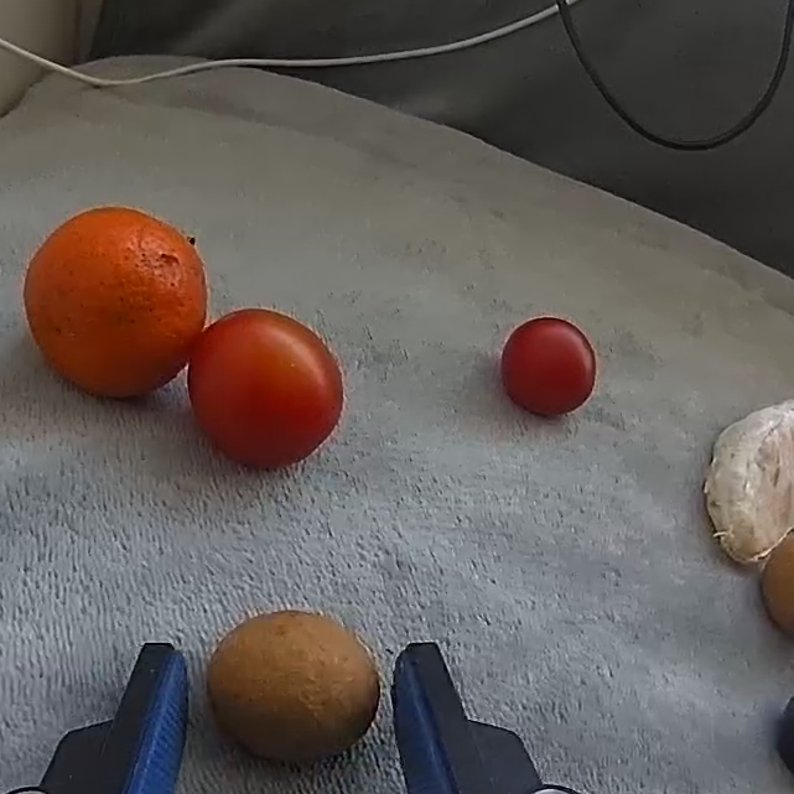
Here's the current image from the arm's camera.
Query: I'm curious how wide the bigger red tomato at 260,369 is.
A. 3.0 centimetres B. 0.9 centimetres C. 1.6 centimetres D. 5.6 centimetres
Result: A
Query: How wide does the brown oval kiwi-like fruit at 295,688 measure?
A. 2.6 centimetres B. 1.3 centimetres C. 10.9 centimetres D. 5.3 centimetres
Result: A
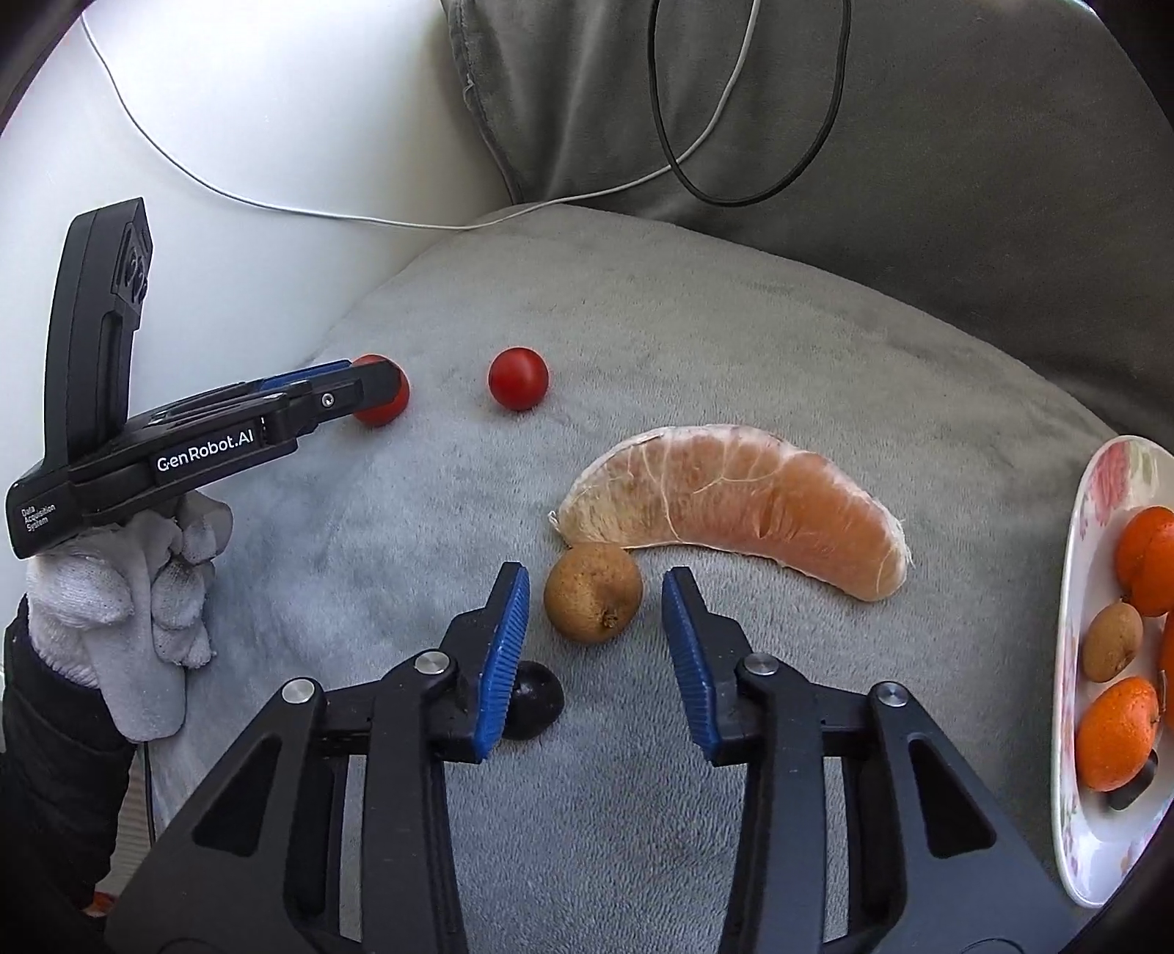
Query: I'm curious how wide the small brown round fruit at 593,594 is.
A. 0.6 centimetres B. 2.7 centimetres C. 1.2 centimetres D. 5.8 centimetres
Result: B
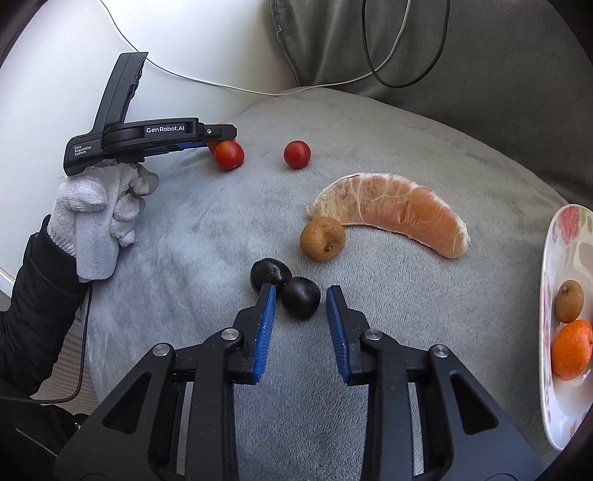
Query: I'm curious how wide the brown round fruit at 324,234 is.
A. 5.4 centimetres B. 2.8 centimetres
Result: B
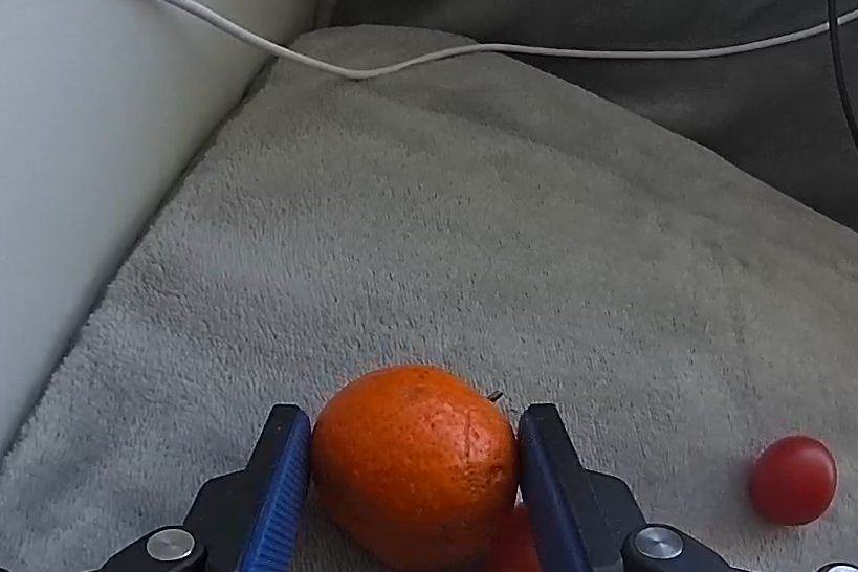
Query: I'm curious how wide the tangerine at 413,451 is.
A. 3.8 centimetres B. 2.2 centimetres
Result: A
